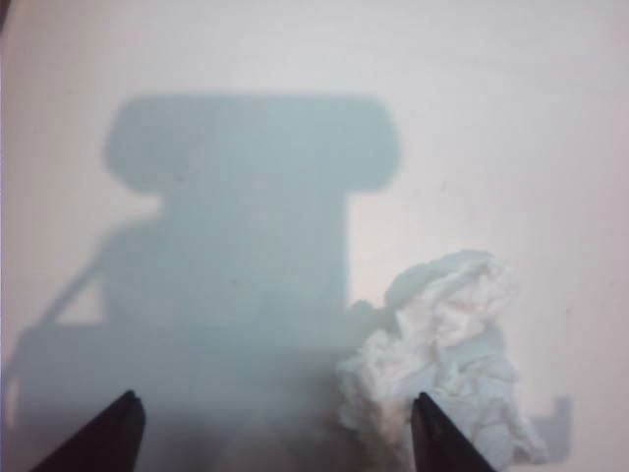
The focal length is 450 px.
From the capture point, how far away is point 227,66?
0.420 feet

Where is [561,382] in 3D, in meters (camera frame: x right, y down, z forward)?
(0.072, 0.044, 0.134)

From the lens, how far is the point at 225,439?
12.9cm

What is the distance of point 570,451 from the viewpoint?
134 millimetres

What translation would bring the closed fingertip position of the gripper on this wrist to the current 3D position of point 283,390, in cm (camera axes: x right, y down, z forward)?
(-0.2, 0.8, 3.4)

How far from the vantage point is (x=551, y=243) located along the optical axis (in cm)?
13.3

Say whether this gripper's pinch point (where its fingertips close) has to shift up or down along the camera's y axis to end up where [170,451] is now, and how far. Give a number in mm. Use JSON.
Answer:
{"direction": "down", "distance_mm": 25}

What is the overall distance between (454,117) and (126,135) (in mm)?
94

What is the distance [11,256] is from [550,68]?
6.46 inches

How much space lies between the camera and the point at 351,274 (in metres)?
0.130

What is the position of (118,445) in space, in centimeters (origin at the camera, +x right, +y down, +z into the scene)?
(-3.8, 4.0, 8.5)

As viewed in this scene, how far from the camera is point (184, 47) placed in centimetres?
12.7

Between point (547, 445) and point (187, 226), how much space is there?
0.409ft

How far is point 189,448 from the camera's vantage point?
12.9 cm

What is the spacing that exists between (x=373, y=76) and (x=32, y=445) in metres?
0.144

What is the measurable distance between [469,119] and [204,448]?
0.402 feet

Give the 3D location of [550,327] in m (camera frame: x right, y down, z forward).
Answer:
(0.069, 0.028, 0.134)

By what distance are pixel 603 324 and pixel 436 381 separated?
56 millimetres

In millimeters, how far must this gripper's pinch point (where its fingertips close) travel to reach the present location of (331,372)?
37

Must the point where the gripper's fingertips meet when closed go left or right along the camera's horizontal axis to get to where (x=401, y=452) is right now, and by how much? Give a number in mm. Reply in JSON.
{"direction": "right", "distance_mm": 29}

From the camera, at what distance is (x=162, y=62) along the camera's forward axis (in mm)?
127

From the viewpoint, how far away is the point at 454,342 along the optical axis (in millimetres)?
129
